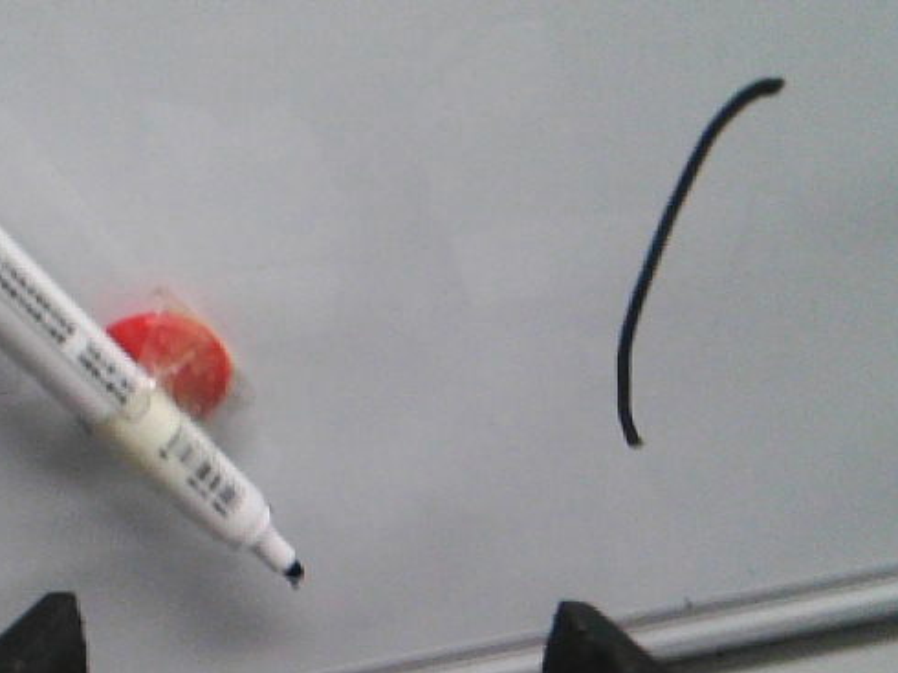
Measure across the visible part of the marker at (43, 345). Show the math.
Real size ≈ 1.4 cm
Edges: (24, 367), (78, 308)
Apparent size = √((78 - 24)² + (367 - 308)²) = 80 px
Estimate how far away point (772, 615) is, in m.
0.27
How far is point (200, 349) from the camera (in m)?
0.18
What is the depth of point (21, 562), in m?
0.22
